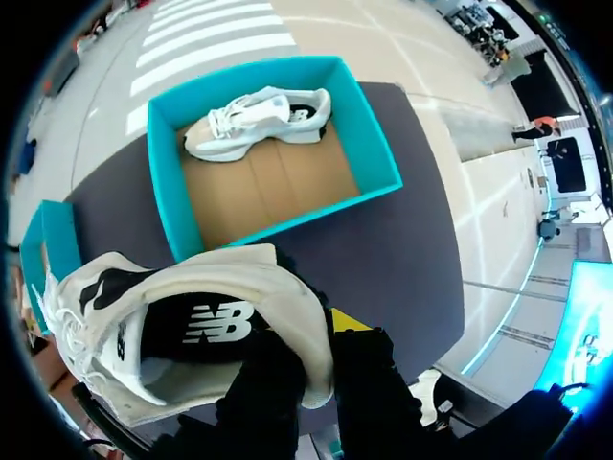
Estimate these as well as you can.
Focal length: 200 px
The distance from the camera to the surface at x=417, y=350 comes out to 52.0cm.
The distance from the camera to the surface at x=400, y=164 comes out to 48.5cm.
The distance from the camera to the surface at x=486, y=258 comes out to 187.7cm.
The distance from the camera to the surface at x=173, y=225 comes out to 23.2cm.
The distance from the camera to the surface at x=409, y=150 comes out to 49.7cm.
The distance from the camera to the surface at x=285, y=166 comes out to 39.5cm.
